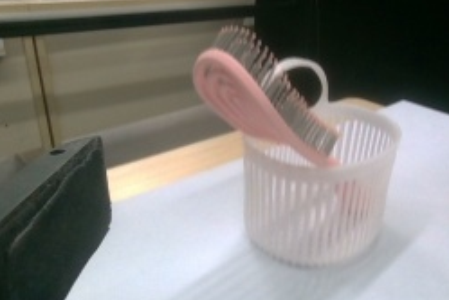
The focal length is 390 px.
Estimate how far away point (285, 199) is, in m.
0.277
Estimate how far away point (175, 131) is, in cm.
206.8
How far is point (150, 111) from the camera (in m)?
1.635
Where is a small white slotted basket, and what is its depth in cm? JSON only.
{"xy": [314, 206], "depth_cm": 27.2}
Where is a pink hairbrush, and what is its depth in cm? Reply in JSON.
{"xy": [244, 87], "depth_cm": 21.4}
